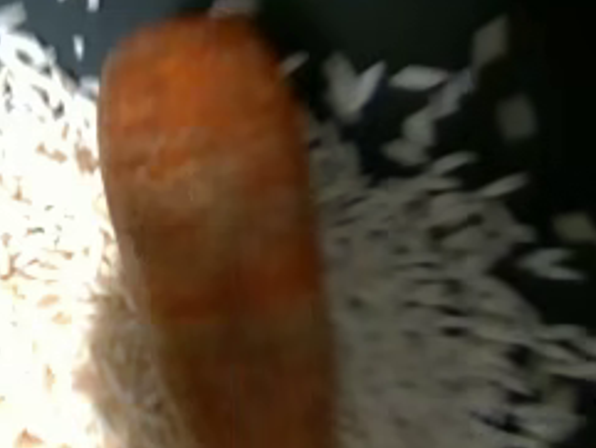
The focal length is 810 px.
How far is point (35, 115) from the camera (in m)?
0.121
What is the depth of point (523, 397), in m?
0.132
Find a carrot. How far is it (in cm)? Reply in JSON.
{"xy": [199, 117], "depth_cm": 9.6}
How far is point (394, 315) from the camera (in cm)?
12.9
